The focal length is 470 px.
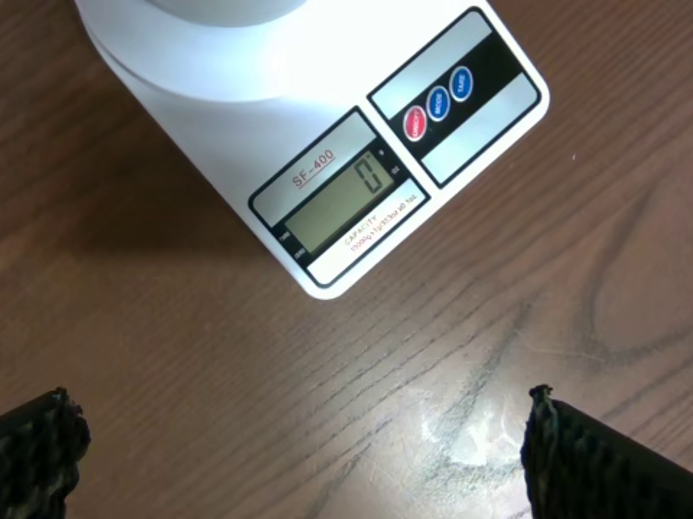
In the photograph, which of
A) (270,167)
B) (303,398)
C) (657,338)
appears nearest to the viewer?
(270,167)

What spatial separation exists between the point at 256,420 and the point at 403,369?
0.078 metres

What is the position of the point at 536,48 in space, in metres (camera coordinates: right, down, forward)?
(0.096, -0.108, 0.247)

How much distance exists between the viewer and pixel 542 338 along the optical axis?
0.811 ft

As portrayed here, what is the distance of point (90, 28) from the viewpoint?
186 mm

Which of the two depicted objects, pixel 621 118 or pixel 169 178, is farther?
pixel 621 118

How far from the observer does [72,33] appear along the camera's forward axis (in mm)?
222

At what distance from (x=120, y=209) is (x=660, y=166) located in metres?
0.276

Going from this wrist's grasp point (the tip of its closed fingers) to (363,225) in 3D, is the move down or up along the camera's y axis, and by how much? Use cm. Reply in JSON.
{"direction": "up", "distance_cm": 5.0}

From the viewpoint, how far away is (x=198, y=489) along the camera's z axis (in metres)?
0.228

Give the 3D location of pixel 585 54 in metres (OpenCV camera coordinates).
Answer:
(0.122, -0.106, 0.250)

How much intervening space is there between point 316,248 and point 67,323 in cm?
13.0

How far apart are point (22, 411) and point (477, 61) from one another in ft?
0.729

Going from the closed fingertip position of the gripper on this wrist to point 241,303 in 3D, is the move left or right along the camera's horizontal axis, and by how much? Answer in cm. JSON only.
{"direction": "left", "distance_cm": 4.4}

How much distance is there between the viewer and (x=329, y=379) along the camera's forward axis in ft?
0.771

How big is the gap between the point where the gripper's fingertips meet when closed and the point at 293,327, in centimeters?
14.0

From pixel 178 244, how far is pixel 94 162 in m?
0.058

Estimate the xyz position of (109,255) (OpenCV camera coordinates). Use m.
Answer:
(-0.118, -0.002, 0.223)

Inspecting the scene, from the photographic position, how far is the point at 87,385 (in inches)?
8.73

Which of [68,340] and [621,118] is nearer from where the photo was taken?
[68,340]

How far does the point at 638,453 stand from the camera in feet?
0.245

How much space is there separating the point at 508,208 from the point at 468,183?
2.4cm

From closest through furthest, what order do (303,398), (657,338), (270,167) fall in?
(270,167) → (303,398) → (657,338)

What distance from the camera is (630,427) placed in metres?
0.253

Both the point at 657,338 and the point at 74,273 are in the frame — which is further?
the point at 657,338

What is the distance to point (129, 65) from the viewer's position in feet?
0.618

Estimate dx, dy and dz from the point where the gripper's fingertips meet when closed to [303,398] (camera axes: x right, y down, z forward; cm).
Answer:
(-1.3, 3.6, 13.9)
